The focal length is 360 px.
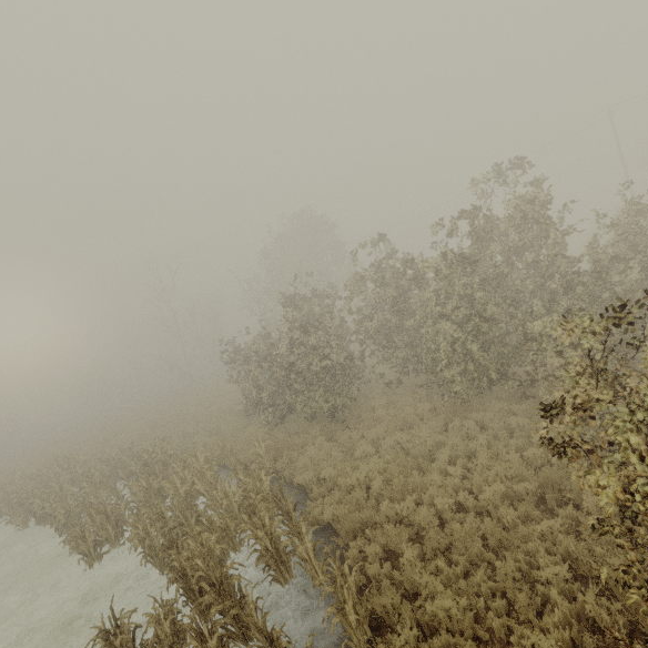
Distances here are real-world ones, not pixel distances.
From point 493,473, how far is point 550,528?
1.48 metres

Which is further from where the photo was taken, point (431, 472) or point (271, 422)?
point (271, 422)

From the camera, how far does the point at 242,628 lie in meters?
7.00

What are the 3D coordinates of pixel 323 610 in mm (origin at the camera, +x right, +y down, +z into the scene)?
(-17, 5721, 7203)

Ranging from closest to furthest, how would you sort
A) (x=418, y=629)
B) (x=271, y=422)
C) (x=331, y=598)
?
1. (x=418, y=629)
2. (x=331, y=598)
3. (x=271, y=422)

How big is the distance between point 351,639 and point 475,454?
5766 mm

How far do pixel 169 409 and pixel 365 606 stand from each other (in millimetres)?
30292

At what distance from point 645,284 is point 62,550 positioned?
2301cm

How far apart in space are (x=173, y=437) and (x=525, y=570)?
2077 cm

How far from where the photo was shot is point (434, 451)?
1115 cm

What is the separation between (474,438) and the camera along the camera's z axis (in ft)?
34.9

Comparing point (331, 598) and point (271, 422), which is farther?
point (271, 422)

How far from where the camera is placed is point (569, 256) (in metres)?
10.9

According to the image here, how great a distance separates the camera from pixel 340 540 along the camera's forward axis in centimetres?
871

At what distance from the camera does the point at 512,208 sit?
1103 cm

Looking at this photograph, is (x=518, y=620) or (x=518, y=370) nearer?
(x=518, y=620)

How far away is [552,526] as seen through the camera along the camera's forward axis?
665 centimetres

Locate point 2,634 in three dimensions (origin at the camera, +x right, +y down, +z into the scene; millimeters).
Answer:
(-9803, 9464, 10844)

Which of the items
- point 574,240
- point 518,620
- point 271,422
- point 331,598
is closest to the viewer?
point 518,620

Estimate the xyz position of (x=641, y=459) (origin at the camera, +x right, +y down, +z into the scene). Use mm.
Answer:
(2718, 1164, 3118)

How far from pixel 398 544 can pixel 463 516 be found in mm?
1617

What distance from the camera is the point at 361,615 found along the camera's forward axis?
242 inches
